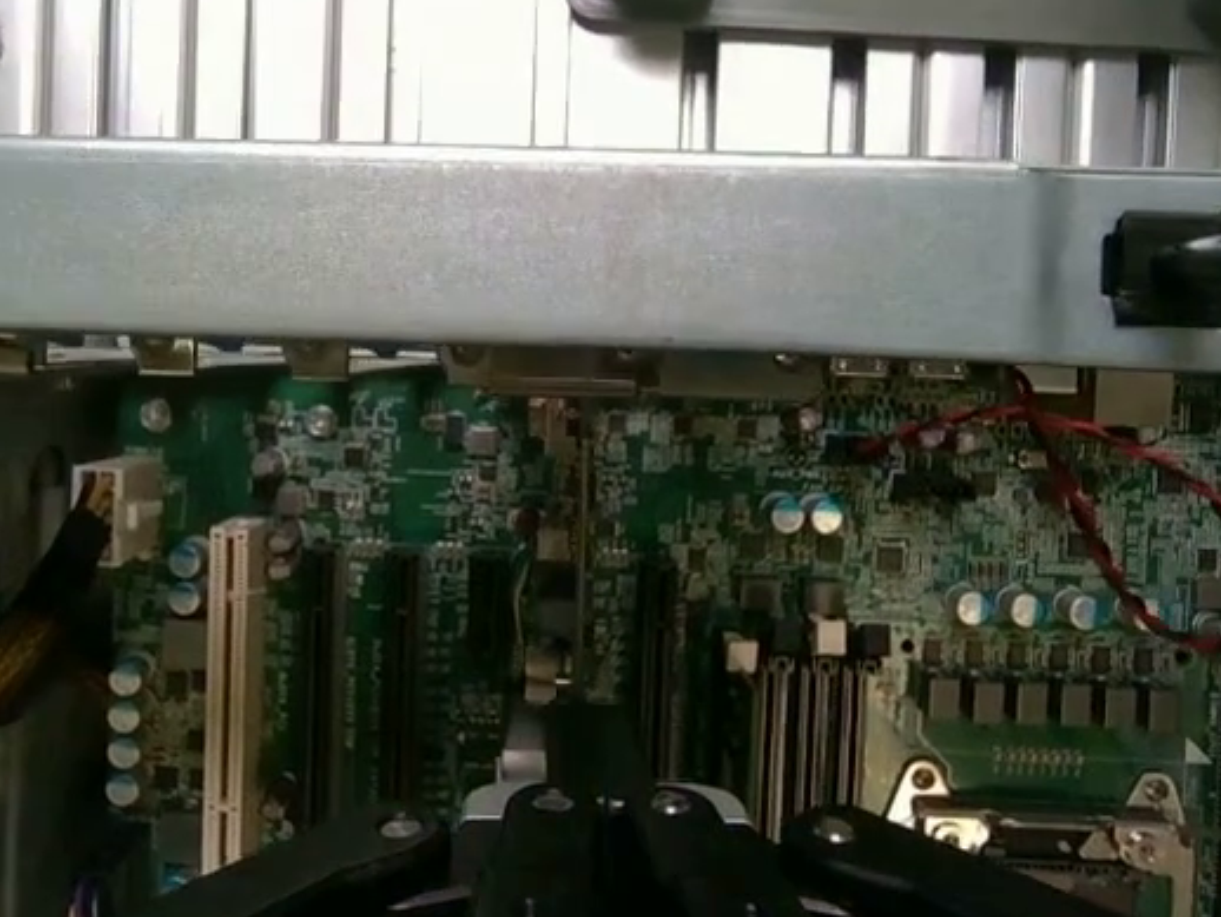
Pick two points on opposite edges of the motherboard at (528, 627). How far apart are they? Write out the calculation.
Actual span: about 27.2 cm
Edge pixels: (114, 610), (1207, 656)
Span in the image = sqrt((1207 - 114)^2 + (656 - 610)^2) = 1094 px
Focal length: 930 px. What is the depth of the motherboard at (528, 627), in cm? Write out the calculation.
Depth = focal length * actual span / span in the image = 930 * 27.2 / 1094 = 23.1 cm
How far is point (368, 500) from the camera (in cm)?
23.2
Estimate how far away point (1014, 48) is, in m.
0.24
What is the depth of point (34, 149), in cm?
7.8
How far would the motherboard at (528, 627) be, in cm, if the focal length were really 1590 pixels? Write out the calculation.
Depth = focal length * actual span / span in the image = 1590 * 27.2 / 1094 = 39.5 cm
